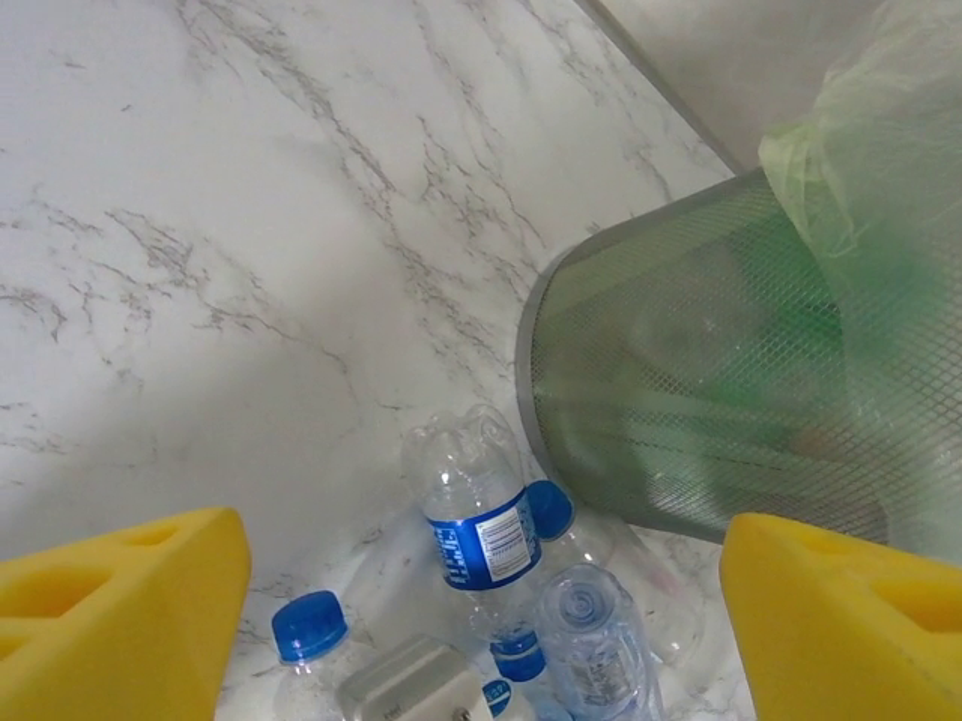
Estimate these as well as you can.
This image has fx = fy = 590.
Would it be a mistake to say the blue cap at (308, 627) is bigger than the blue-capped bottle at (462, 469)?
yes
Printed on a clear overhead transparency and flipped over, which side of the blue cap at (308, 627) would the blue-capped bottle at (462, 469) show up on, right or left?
left
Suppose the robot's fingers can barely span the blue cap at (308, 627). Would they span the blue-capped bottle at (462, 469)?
no
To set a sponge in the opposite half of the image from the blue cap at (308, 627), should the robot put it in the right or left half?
right
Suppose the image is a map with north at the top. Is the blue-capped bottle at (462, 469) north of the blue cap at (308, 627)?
yes
